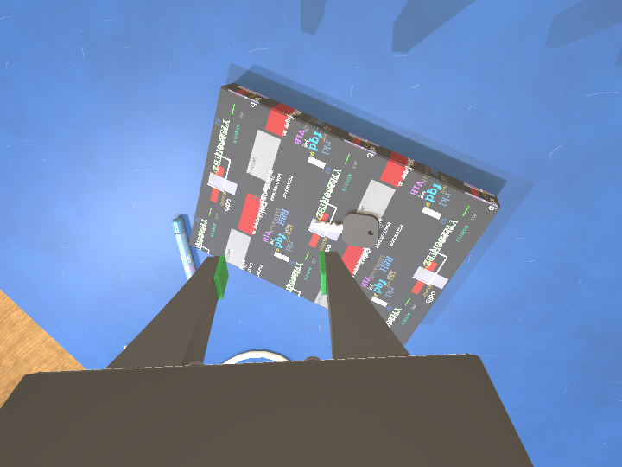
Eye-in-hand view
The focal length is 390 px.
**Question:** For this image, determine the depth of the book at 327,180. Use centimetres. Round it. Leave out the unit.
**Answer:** 28

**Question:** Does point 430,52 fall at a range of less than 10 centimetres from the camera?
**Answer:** No.

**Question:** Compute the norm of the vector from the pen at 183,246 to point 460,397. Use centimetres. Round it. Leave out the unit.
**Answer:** 31

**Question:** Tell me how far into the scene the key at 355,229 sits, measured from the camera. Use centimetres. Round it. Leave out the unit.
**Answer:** 28

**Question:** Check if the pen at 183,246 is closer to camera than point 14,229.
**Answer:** Yes.

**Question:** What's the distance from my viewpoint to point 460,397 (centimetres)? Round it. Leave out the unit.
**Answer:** 10

